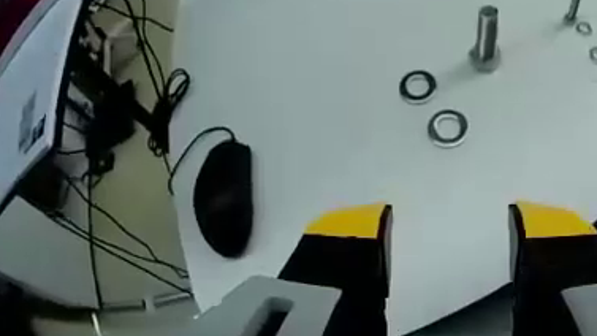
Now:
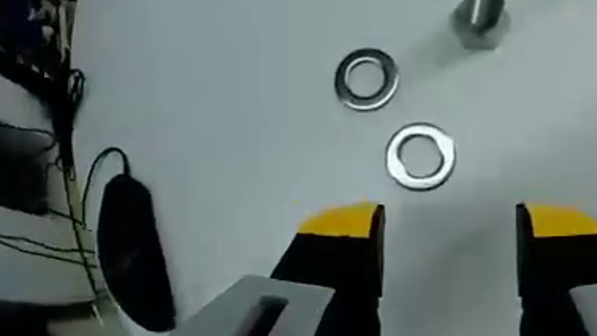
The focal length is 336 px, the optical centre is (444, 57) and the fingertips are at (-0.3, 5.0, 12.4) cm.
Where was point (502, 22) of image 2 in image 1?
[497, 55]
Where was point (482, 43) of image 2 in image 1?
[485, 67]
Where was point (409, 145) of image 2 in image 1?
[443, 123]
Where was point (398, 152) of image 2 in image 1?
[436, 127]
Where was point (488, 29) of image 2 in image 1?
[488, 59]
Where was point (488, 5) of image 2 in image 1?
[487, 46]
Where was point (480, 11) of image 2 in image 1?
[484, 50]
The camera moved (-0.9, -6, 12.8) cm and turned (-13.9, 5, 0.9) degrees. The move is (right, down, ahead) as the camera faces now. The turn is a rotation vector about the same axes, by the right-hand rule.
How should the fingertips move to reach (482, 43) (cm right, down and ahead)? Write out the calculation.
Match in image 1: (485, 67)
Lens distortion: small
Without the rotation = (485, 67) rotated by (13.9, -5, -0.9) degrees = (455, -16)
Parallax in y = -16 - 43 = -59 px
Pixels from centre = -16 - 57 = -73 px
Depth = (focal length * move down - pixels from centre * move ahead) / parallax = (336 * (-6) - (-73) * 12.8) / (-59) = (-2016 - (-934.4)) / (-59) = -1081.6 / (-59) = 18.3 cm
Right of the camera = (x - centre x) * depth / focal length = (482 - 444) * 18.3 / 336 = 2.1 cm
Down from the camera = (y - centre y) * depth / focal length = (43 - 57) * 18.3 / 336 = -0.8 cm
From the fingertips = (right, down, depth) - fingertips = (2.1, -0.8, 18.3) - (-0.3, 5.0, 12.4) = (2.4, -5.8, 5.9) cm
If I closed now, would that point be between the fingertips? no
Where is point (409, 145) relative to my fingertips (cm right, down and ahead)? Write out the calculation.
Match in image 1: (443, 123)
Lens distortion: small
Without the rotation = (443, 123) rotated by (13.9, -5, -0.9) degrees = (414, 41)
Parallax in y = 41 - 145 = -104 px
Pixels from centre = 41 - 57 = -16 px
Depth = (focal length * move down - pixels from centre * move ahead) / parallax = (336 * (-6) - (-16) * 12.8) / (-104) = (-2016 - (-204.8)) / (-104) = -1811.2 / (-104) = 17.4 cm
Right of the camera = (x - centre x) * depth / focal length = (409 - 444) * 17.4 / 336 = -1.8 cm
Down from the camera = (y - centre y) * depth / focal length = (145 - 57) * 17.4 / 336 = 4.6 cm
From the fingertips = (right, down, depth) - fingertips = (-1.8, 4.6, 17.4) - (-0.3, 5.0, 12.4) = (-1.5, -0.4, 5.0) cm
If I closed now, would that point be between the fingertips? no
